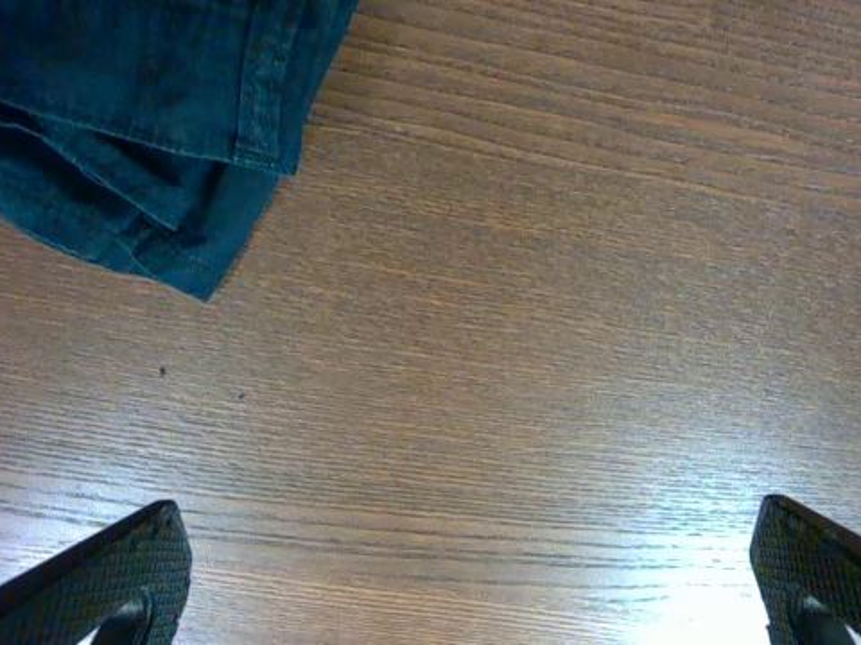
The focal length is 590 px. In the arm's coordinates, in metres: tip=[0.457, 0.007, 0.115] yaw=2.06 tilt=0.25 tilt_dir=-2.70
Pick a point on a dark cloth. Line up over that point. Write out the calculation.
Dark cloth: at (104, 113)
Where the gripper would land: (469, 347)
Gap right in the image: about -0.102 m
Gap up in the image: about 0.077 m
Image right, in the arm's axes = (cos(yaw), sin(yaw)) = (cos(2.06), sin(2.06)) = (-0.470, 0.883)
Image up, in the arm's axes = (-sin(yaw), cos(yaw)) = (-0.883, -0.470)
Move = gap right * image right + gap up * image up = -0.102 * (-0.470, 0.883) + 0.077 * (-0.883, -0.470) = (-0.020, -0.126) m
New position = tip + move = (0.457, 0.007) + (-0.020, -0.126) = (0.437, -0.119) m
Length of the move = sqrt((-0.020)^2 + (-0.126)^2) = 0.128 m
Already lined up (within 0.02 m)? 0.128 >= 0.02, so no
